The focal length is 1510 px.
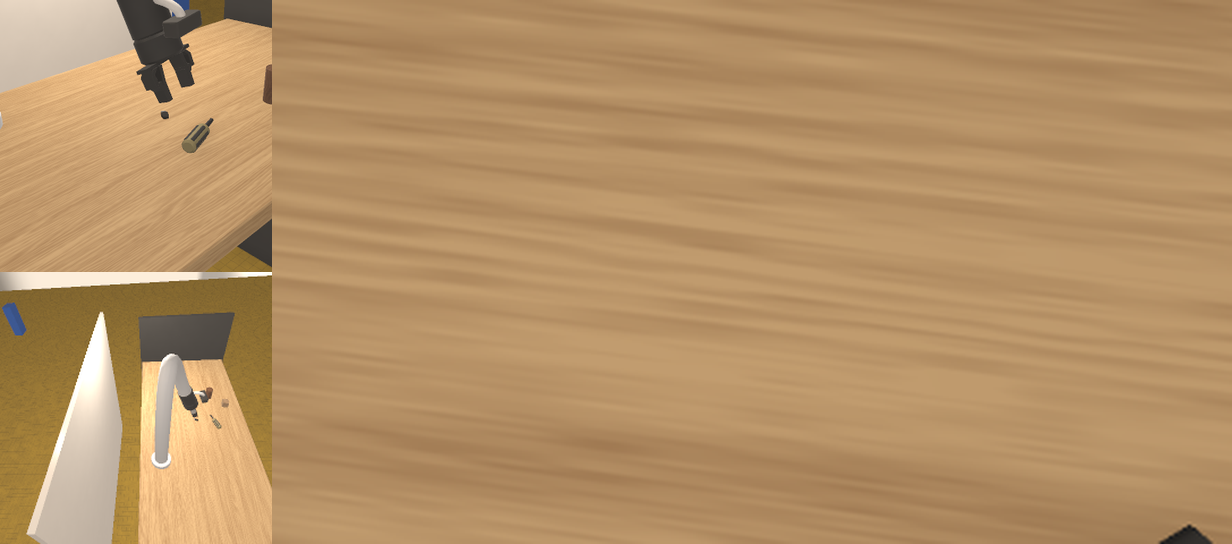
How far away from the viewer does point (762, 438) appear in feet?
0.45

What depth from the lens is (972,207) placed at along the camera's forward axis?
0.448ft

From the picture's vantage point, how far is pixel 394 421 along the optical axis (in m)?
0.14

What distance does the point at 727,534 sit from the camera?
13.7cm

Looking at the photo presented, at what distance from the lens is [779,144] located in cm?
13.9
